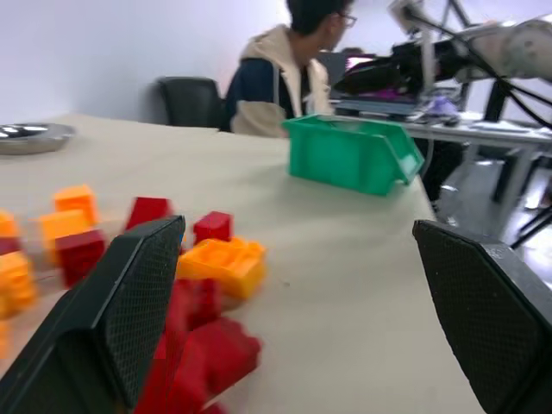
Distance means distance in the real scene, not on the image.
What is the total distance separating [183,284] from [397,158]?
1.042 feet

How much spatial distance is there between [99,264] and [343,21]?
1072 millimetres

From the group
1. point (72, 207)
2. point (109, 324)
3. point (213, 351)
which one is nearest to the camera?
point (109, 324)

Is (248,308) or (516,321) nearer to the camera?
(516,321)

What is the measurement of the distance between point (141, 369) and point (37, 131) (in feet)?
2.360

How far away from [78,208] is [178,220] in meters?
0.289

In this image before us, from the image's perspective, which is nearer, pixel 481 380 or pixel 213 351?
pixel 481 380

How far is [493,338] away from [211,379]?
152 millimetres

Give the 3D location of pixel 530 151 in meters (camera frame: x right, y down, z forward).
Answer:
(0.803, -0.178, 1.050)

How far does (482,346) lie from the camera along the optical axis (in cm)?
6.8

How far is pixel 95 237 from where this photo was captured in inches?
10.32

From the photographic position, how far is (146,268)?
7.3cm

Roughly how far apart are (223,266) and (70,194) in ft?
0.632

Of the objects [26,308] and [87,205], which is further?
[87,205]

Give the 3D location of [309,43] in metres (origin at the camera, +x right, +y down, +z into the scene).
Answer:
(0.103, -0.479, 0.984)

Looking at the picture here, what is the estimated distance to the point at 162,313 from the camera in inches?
3.27

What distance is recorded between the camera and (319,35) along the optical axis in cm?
97.1

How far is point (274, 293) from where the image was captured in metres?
0.273

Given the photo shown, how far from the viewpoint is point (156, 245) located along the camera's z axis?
79 mm

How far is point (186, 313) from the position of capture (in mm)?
210

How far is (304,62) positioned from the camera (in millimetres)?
1023

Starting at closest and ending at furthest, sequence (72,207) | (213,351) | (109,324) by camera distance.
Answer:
(109,324) < (213,351) < (72,207)

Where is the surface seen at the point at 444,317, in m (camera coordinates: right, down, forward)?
(0.041, 0.026, 0.081)
